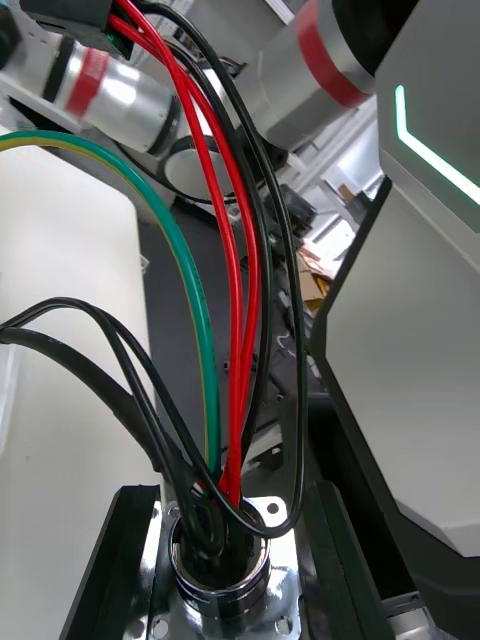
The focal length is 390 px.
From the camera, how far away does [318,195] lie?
3.189m

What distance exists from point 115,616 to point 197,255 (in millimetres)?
2566

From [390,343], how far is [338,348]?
0.107 ft

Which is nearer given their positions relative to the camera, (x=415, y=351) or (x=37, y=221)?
(x=415, y=351)

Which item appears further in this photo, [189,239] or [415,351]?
[189,239]

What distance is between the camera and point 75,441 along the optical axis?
18.41 inches

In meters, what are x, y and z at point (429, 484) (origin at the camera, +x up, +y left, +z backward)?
(-0.061, -0.071, -0.144)

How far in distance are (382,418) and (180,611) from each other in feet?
0.378

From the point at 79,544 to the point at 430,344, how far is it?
0.408 m

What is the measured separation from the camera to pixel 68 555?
1.262 feet

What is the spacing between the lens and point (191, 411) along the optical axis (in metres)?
1.652

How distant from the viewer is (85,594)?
2.86 inches

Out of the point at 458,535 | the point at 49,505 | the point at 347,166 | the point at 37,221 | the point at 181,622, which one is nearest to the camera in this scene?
the point at 181,622

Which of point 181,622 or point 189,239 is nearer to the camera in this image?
point 181,622

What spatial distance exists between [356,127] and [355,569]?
3160 millimetres

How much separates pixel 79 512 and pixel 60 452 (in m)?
0.070

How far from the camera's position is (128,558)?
8.2cm

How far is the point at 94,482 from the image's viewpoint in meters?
0.451

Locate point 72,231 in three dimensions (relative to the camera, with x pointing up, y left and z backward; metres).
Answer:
(0.162, 0.304, -0.725)

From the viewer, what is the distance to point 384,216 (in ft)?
0.572

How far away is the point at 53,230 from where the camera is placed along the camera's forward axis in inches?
27.19

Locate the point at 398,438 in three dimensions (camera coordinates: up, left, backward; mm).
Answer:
(-49, -66, -159)

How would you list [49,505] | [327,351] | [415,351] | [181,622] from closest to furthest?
[181,622], [415,351], [327,351], [49,505]
